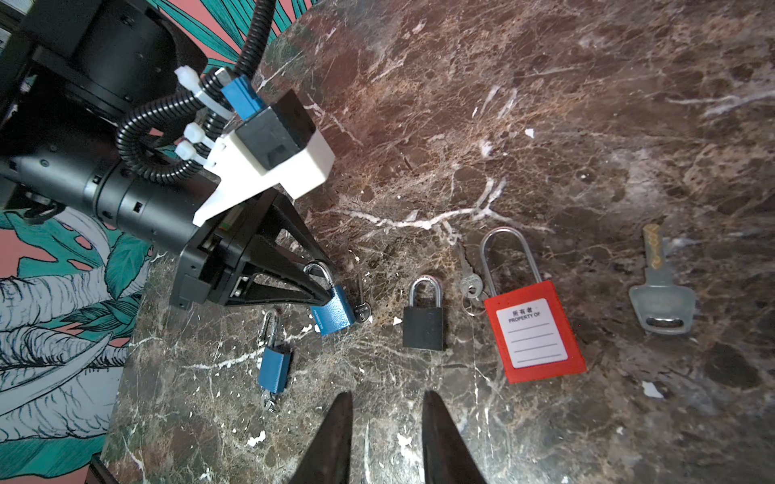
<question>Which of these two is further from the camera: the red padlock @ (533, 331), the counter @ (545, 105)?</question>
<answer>The counter is the farther one.</answer>
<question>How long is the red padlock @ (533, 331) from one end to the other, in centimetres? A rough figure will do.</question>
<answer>It's 9cm long.</answer>
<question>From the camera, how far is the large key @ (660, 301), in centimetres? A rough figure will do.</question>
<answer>I'd say 14cm.</answer>
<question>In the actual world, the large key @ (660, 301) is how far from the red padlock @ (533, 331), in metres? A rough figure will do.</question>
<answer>Estimated: 0.06m.</answer>
